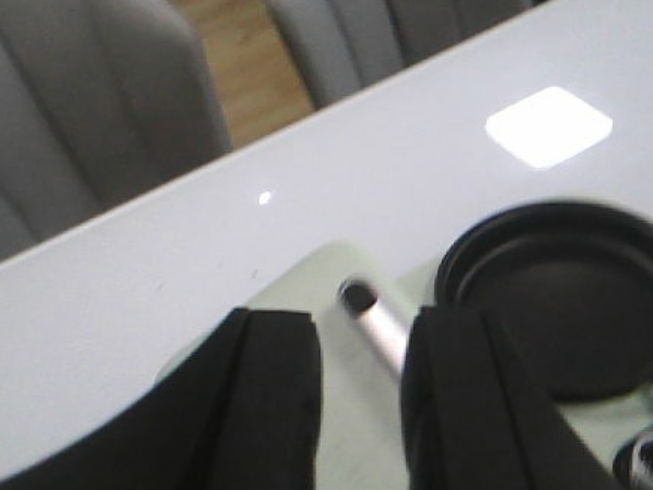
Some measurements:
(1) What's the distance between the spot at x=559, y=204 and the spot at x=562, y=405 in cm?
Solution: Straight-line distance, the spot at x=559, y=204 to the spot at x=562, y=405: 15.4 centimeters.
(2) What's the distance between the spot at x=496, y=405 and the spot at x=177, y=57 in cm?
Solution: Straight-line distance, the spot at x=496, y=405 to the spot at x=177, y=57: 103.9 centimeters.
(3) What's the distance between the spot at x=572, y=86 and the spot at x=30, y=57 in cm?
Solution: Straight-line distance, the spot at x=572, y=86 to the spot at x=30, y=57: 78.8 centimeters.
(4) What depth would a depth sensor at the camera report for the spot at x=30, y=57 in cm?
Solution: Looking through the camera, the spot at x=30, y=57 is about 110.2 centimeters away.
(5) Compute the depth of the spot at x=559, y=204 in camera coordinates. Measure in cm.
Solution: From the viewpoint of this photo, the spot at x=559, y=204 is 51.7 centimeters away.
(6) In this picture, how far from the camera is the spot at x=562, y=405 in cm?
Solution: The estimated depth of the spot at x=562, y=405 from the camera is 42.8 centimeters.
(7) depth of the spot at x=572, y=86
Measure in cm.
Solution: In camera coordinates, the spot at x=572, y=86 has a depth of 73.9 centimeters.
(8) Estimate the camera's range to the spot at x=402, y=95. Measure in cm.
Solution: The spot at x=402, y=95 lies at roughly 80.3 centimeters from the camera.
